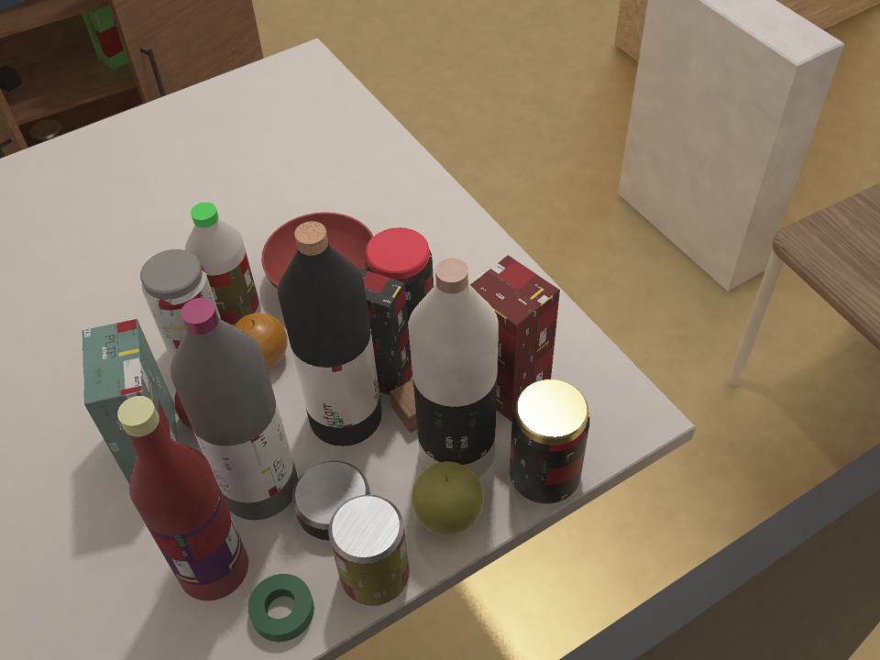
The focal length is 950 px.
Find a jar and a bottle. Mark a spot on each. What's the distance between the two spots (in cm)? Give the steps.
Jar: at (548, 441), depth ≈ 96.5 cm
Bottle: at (330, 339), depth ≈ 96.5 cm
Offset across the image ≈ 24.4 cm
Depth offset = 96.5 − 96.5 = 0.0 cm
Straight-line distance = √(offset across the image² + depth offset²) = √(24.4² + 0.0²) = 24.4 cm
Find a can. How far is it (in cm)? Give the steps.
Position in the image: (369, 549)
Edge pixels: (334, 559), (405, 541)
Span in the image = √((405 − 334)² + (559 − 541)²) = 73 px
Real span ≈ 7.1 cm
Distance = focal length × real span ÷ span in the image = 950 × 7.1 ÷ 73 = 92.4 cm
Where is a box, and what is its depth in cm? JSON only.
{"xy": [121, 379], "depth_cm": 98.7}
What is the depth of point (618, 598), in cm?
186.5
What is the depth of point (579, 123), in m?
2.775
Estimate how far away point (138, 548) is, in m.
1.045
